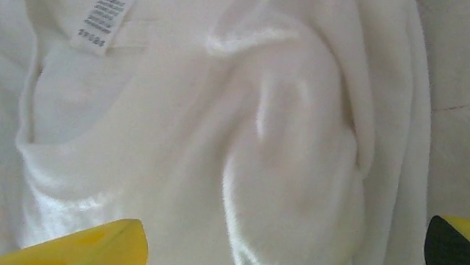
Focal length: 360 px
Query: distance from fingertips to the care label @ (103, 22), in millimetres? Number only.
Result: 118
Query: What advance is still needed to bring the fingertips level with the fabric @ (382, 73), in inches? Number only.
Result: 1.2
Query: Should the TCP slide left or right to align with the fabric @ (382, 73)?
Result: right
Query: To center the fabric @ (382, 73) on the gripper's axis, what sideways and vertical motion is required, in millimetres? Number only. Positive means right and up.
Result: 28, 34
